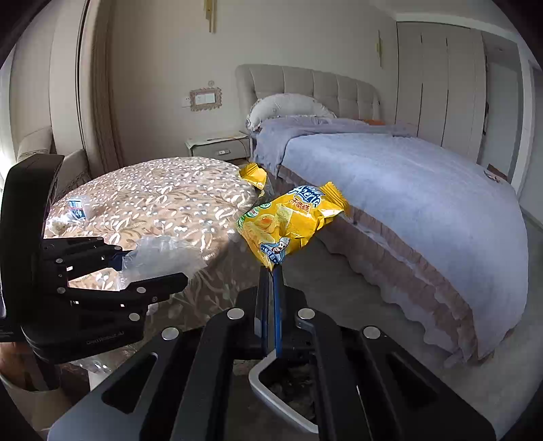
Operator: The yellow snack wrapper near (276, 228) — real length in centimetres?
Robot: 7.3cm
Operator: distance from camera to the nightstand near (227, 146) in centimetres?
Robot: 143.6cm
